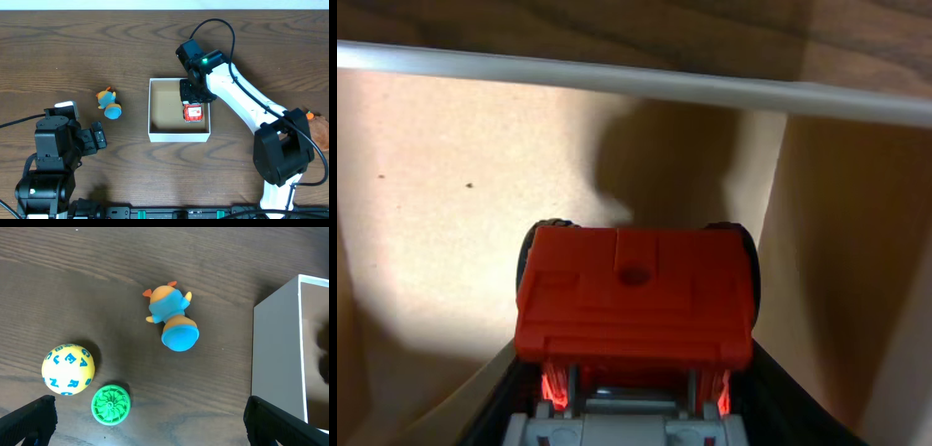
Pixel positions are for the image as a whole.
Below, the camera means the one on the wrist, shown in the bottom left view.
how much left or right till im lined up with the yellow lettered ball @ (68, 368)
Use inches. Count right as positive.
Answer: -3.7
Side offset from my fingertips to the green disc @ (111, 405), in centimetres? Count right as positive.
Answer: -4.7
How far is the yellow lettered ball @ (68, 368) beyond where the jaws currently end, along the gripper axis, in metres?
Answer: 0.123
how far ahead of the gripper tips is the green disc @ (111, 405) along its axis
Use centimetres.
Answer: 12.1
